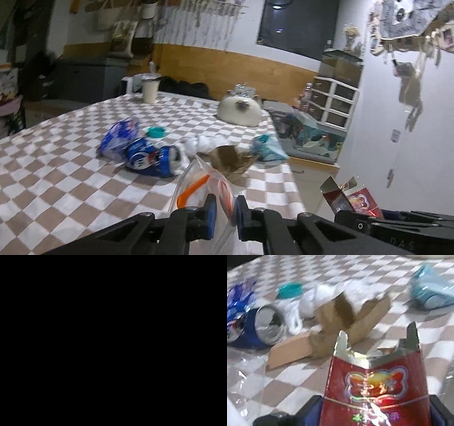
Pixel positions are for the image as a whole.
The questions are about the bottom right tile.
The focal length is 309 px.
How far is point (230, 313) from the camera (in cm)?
41.9
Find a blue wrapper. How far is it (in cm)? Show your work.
Location: (432, 286)
Endpoints: (426, 311), (448, 280)
Apparent span = √((448 - 426)² + (311 - 280)²) = 38 px
True span ≈ 5.5 cm
Distance from the camera = focal length · true span / apparent span = 309 · 5.5 / 38 = 44.7 cm
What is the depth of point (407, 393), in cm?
12.4
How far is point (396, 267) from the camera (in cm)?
68.8
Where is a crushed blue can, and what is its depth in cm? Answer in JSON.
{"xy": [248, 330], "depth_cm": 38.0}
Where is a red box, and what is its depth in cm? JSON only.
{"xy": [375, 411], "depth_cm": 12.2}
